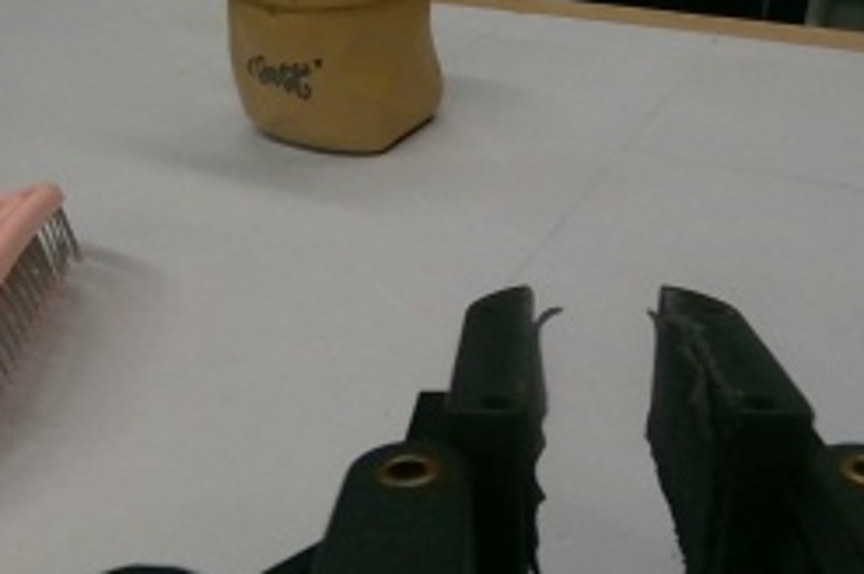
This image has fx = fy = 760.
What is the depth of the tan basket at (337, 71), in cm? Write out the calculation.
True span: about 7.7 cm
Edges: (230, 42), (429, 24)
Span in pixels = sqrt((429 - 230)^2 + (42 - 24)^2) = 200 px
Depth = focal length * true span / span in pixels = 760 * 7.7 / 200 = 29.3 cm
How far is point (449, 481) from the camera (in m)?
0.07
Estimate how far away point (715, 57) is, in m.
0.38
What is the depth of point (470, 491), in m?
0.07
